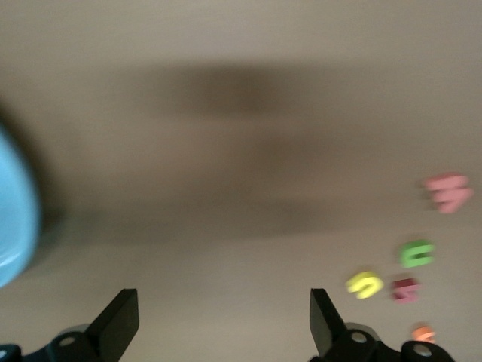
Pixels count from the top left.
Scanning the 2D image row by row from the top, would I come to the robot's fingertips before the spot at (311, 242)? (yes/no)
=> no
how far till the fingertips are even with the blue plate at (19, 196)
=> approximately 3.4 cm
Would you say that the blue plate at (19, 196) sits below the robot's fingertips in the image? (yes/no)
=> no
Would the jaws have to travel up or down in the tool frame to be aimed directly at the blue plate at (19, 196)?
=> up
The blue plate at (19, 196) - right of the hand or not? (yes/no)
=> no
